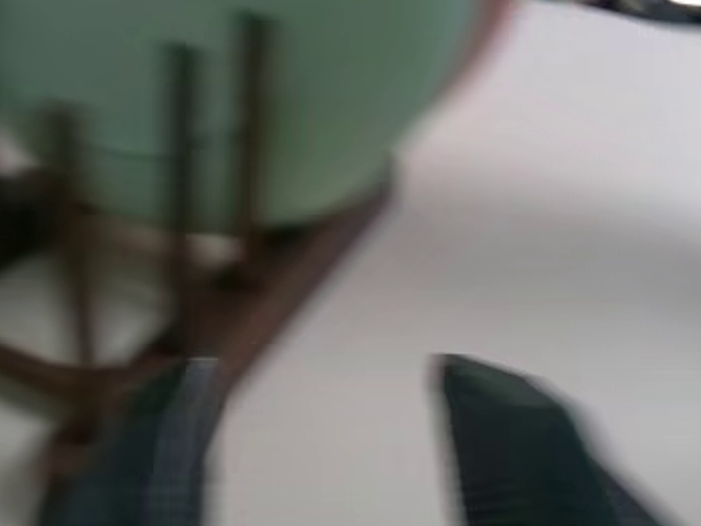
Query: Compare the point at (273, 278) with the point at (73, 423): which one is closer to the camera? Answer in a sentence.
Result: Depth-wise, of the point at (273, 278) and the point at (73, 423), the nearer is the point at (73, 423).
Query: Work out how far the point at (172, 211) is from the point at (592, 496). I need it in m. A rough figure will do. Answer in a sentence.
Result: Measured in 3D, the distance from the point at (172, 211) to the point at (592, 496) is 0.16 meters.
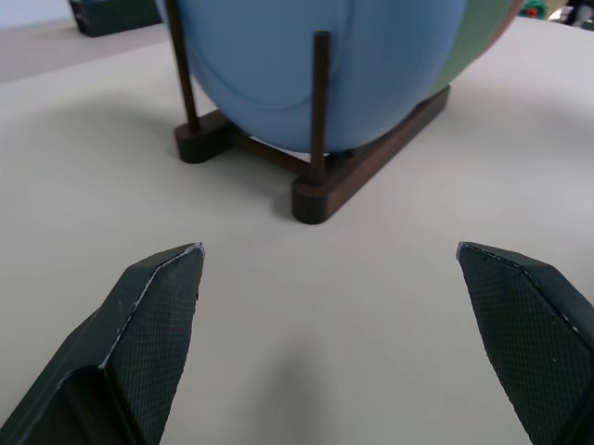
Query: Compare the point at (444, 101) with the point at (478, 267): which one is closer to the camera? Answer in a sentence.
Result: Depth-wise, of the point at (444, 101) and the point at (478, 267), the nearer is the point at (478, 267).
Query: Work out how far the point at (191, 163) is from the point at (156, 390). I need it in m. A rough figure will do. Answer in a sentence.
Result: Measured in 3D, the distance from the point at (191, 163) to the point at (156, 390) is 0.22 meters.
